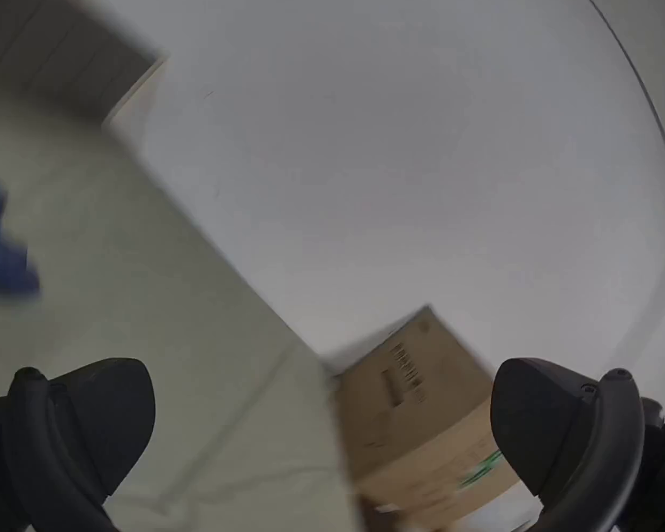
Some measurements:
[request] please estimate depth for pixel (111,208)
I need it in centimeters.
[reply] 61.5 centimeters.
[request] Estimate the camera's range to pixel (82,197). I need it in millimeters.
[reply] 523 millimeters.
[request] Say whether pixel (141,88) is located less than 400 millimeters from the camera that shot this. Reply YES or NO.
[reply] NO.
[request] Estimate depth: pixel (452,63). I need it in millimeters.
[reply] 1022 millimeters.
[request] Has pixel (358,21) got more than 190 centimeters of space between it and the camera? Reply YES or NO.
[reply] NO.
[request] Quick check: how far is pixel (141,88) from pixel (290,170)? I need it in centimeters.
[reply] 73.6 centimeters.
